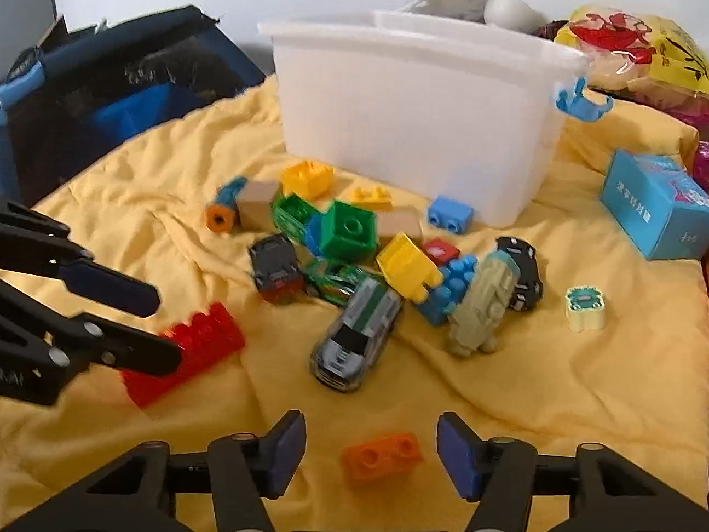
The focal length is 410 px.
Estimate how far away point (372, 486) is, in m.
0.171
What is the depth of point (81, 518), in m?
0.050
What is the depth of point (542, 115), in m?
0.232
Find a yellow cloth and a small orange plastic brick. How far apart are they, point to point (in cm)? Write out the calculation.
Yellow cloth: pixel (569, 395), depth: about 19.8 cm
Small orange plastic brick: pixel (383, 456), depth: about 16.8 cm
Difference in the image plane: about 10.2 cm
Depth difference = 19.8 - 16.8 = 3.0 cm
Distance = sqrt(difference in the image plane^2 + depth difference^2) = sqrt(10.2^2 + 3.0^2) = 10.6 cm
